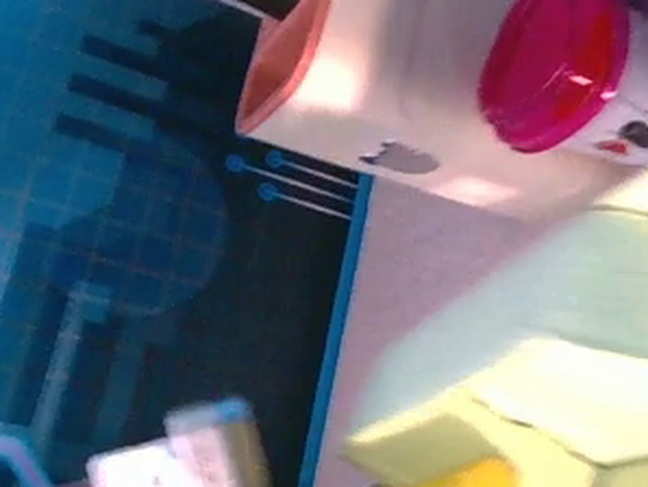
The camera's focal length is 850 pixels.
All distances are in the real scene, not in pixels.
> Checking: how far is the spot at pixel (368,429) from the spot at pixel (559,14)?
8.3 inches
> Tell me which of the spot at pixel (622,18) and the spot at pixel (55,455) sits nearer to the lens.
the spot at pixel (622,18)
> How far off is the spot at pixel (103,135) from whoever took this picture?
33.6 inches
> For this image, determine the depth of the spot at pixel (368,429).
11.1 inches
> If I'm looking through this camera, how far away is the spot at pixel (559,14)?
14.8 inches
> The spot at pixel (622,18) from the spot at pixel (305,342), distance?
23.3 inches
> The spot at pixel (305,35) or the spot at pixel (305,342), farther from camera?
the spot at pixel (305,342)
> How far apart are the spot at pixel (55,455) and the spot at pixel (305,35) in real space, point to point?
19.9 inches
